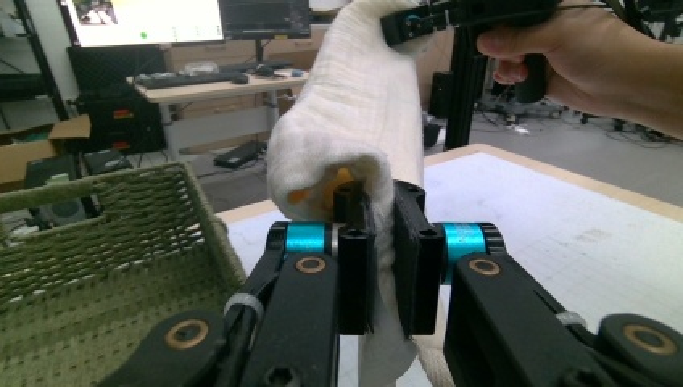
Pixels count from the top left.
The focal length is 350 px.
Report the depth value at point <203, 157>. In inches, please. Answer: 101 inches from the camera.
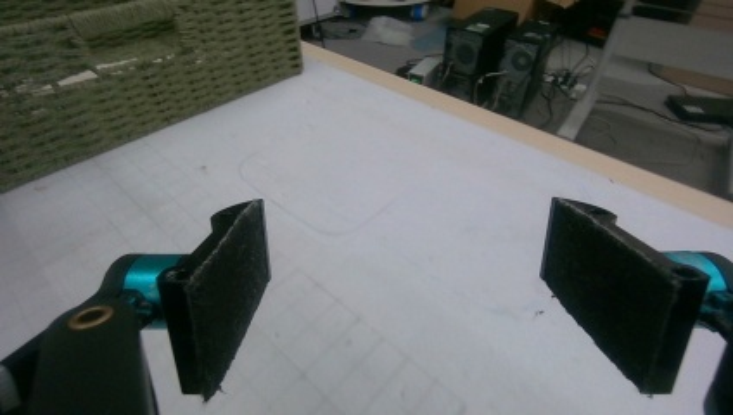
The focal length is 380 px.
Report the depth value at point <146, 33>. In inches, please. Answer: 14 inches from the camera.
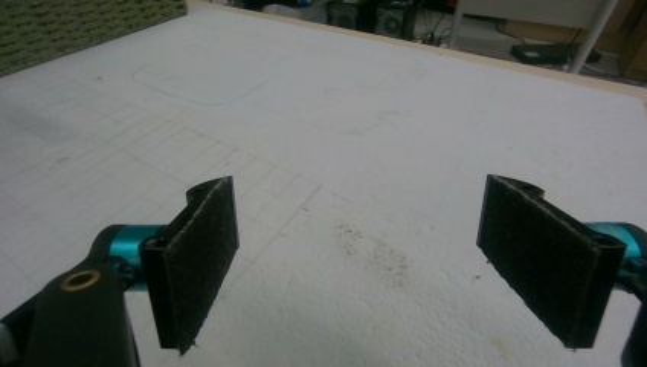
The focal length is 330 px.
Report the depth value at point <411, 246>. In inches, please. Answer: 7 inches from the camera.
